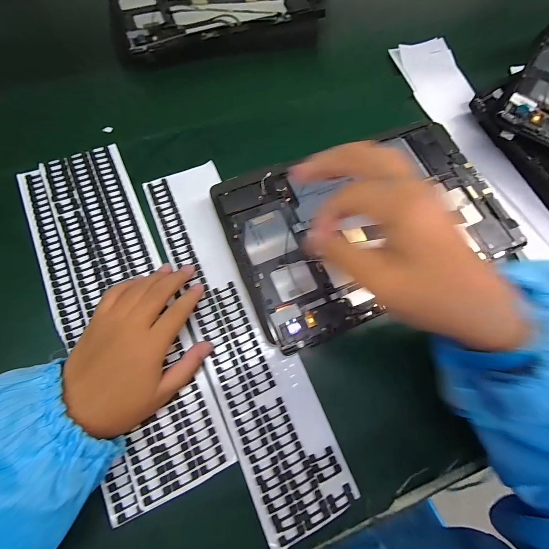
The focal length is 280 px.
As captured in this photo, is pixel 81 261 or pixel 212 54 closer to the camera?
pixel 81 261

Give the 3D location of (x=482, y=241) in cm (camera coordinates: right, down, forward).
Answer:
(18.2, -2.9, 24.5)

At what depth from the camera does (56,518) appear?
15.7 centimetres

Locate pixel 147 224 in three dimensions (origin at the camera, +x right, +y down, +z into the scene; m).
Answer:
(-0.120, -0.047, 0.264)

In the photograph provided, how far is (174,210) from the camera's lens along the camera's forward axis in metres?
0.27

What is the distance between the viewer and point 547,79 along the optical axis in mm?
267

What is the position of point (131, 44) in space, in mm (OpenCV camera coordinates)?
(-158, -253, 308)

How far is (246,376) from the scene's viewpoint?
22.7cm

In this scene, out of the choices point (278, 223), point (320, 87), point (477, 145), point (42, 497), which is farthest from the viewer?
point (320, 87)

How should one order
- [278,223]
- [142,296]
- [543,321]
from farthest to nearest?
[278,223] → [142,296] → [543,321]

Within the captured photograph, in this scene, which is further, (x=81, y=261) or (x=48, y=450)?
(x=81, y=261)

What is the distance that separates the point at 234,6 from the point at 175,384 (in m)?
0.43

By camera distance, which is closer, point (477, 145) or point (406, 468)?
point (406, 468)

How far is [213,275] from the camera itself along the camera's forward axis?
25.2 centimetres

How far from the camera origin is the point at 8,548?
5.83 inches

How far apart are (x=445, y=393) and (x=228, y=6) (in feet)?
1.51

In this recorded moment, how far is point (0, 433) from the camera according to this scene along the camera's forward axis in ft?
0.53

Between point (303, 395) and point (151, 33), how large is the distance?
1.363 feet

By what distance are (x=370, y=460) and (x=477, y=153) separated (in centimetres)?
33.2

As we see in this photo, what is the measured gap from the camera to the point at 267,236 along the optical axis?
24.0 centimetres

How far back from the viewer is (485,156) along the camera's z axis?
0.31 metres

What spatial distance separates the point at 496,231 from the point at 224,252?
9.69 inches

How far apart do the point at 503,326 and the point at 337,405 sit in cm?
13.9
